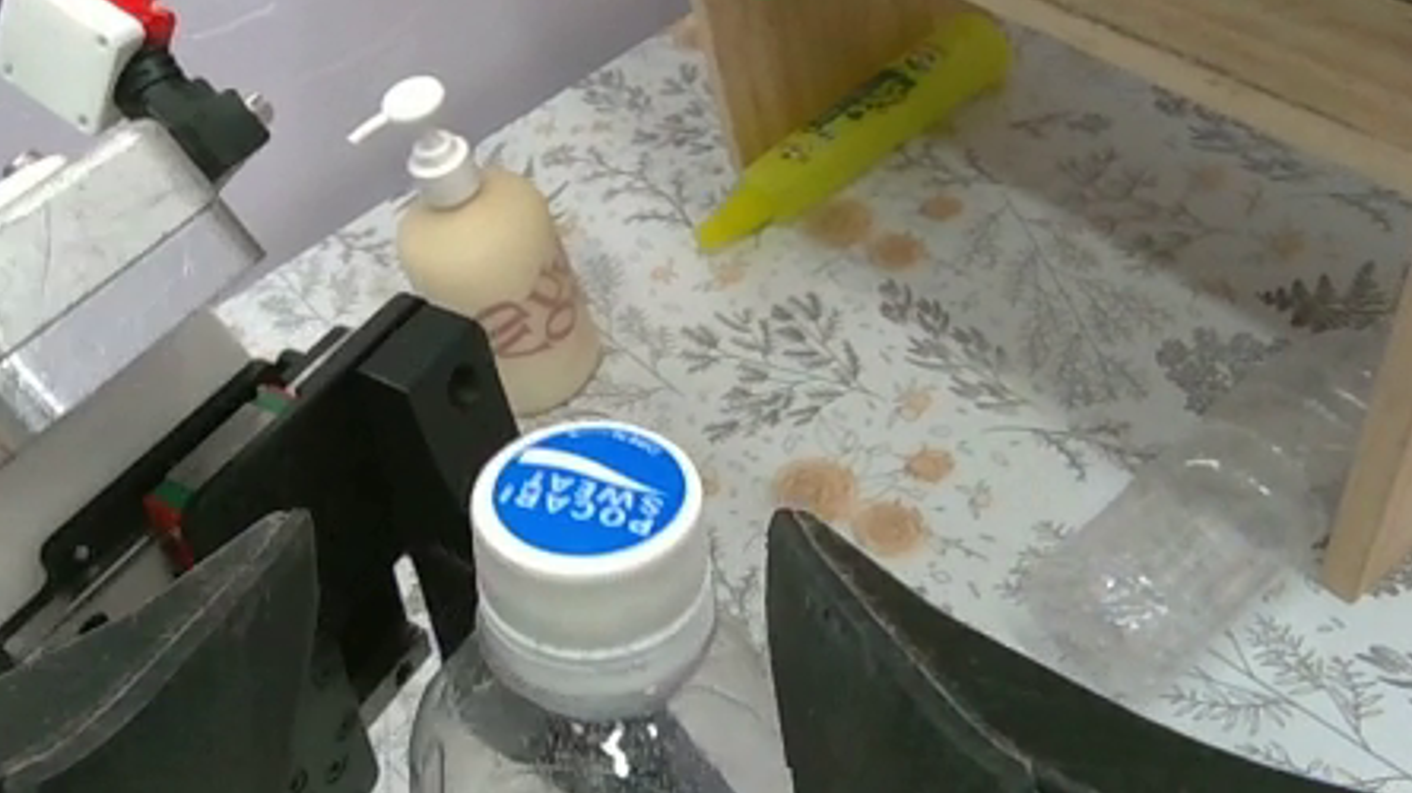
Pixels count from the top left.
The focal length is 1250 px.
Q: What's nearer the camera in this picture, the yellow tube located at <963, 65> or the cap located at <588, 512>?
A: The cap is nearer the lens.
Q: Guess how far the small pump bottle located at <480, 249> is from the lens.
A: About 58.8 centimeters.
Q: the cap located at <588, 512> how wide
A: Looks like 2.8 centimeters.
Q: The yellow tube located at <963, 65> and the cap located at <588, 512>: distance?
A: They're about 62.9 centimeters apart.
